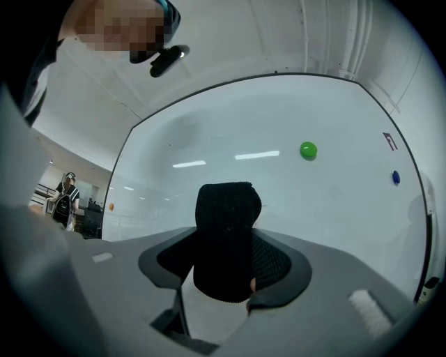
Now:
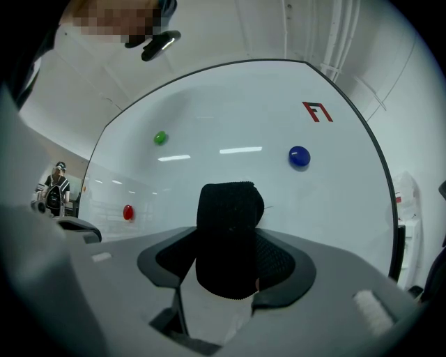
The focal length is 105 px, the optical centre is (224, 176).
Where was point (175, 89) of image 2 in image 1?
[264, 89]
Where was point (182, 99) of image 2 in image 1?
[295, 105]
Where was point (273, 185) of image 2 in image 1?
[389, 196]
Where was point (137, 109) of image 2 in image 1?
[202, 105]
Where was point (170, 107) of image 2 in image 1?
[283, 110]
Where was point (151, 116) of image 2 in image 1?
[253, 115]
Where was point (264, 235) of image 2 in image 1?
on the gripper
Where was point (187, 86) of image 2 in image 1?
[281, 89]
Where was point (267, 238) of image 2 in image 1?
on the gripper
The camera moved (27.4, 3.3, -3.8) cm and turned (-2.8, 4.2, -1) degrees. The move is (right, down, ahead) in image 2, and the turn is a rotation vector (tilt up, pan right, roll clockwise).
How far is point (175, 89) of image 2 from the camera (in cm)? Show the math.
Match in image 1: (264, 89)
Lens distortion: too large to triangulate
Depth ≈ 28.2 cm
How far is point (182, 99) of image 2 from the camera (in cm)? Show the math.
Match in image 1: (295, 105)
Lens distortion: too large to triangulate
Depth ≈ 24.1 cm
